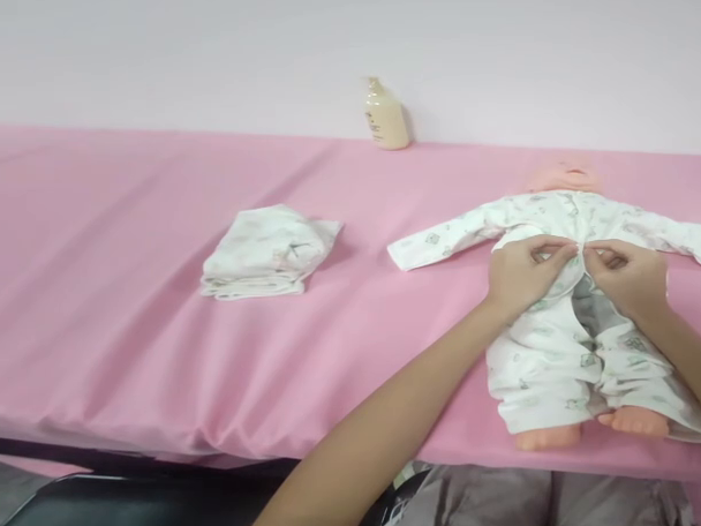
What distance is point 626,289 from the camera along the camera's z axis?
0.249 m

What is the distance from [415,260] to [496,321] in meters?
0.202

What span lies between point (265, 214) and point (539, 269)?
414 mm

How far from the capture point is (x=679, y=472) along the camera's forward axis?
197mm

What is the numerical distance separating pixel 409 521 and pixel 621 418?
34.8cm

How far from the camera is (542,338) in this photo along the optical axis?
279 millimetres

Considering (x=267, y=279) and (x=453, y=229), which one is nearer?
(x=453, y=229)

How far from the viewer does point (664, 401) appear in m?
0.204

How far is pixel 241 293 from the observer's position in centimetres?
52.8

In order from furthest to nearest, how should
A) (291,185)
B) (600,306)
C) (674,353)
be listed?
(291,185)
(600,306)
(674,353)

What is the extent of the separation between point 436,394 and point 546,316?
0.408ft

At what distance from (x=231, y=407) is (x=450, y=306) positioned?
22.3 cm

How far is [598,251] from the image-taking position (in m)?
0.298

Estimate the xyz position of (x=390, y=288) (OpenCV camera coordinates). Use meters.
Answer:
(0.044, 0.041, 0.464)

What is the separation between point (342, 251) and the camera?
558 millimetres

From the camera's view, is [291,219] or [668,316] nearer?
[668,316]

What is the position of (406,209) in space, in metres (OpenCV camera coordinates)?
(0.088, -0.121, 0.640)

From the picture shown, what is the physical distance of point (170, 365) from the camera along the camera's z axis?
0.458 meters

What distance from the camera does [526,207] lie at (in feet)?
1.351

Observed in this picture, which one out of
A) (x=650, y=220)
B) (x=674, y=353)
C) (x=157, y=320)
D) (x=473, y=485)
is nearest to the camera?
(x=674, y=353)

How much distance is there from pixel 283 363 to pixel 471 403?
0.196m

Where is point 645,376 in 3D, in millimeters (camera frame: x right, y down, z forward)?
(215, 121, 218)

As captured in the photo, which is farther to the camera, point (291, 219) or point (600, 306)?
point (291, 219)
